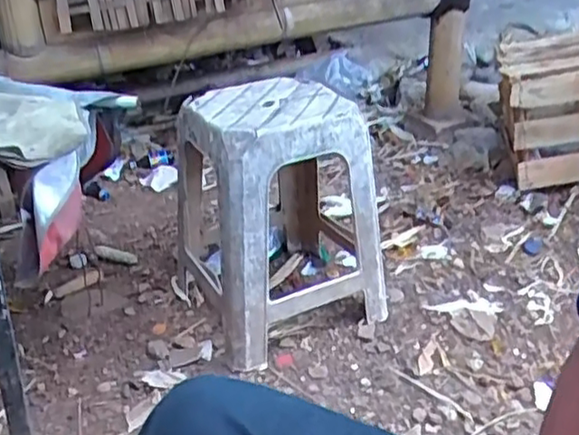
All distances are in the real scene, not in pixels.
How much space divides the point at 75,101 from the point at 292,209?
67.5 centimetres

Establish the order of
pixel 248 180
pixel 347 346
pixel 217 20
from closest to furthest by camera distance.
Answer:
pixel 248 180, pixel 347 346, pixel 217 20

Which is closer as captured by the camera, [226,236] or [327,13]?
[226,236]

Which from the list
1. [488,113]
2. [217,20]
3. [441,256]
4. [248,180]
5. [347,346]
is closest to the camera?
[248,180]

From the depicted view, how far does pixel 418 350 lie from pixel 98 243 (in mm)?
862

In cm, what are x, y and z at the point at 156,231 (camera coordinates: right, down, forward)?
(-37.8, 4.0, 188.6)

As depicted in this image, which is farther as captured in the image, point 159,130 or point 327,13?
point 159,130

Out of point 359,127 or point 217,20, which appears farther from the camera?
point 217,20

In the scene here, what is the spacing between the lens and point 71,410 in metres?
1.23

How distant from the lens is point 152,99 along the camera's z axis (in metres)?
2.62

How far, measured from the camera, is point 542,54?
6.577 feet

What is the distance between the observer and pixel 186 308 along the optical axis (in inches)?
58.94

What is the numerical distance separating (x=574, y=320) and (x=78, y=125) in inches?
42.87

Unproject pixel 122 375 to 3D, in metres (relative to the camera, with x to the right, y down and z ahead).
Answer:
(-0.326, 0.308, 1.290)

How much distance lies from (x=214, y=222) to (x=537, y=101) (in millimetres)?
968

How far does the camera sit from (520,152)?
1933 millimetres

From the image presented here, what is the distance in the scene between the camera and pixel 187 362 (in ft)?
4.35

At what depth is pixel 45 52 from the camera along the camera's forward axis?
5.401 ft

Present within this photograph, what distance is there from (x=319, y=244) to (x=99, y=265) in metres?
0.55

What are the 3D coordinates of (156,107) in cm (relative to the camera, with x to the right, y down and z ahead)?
(-53.3, -43.9, 264.3)

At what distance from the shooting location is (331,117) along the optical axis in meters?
1.23

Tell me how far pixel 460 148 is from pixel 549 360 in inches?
43.07

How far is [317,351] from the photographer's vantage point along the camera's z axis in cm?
135.0
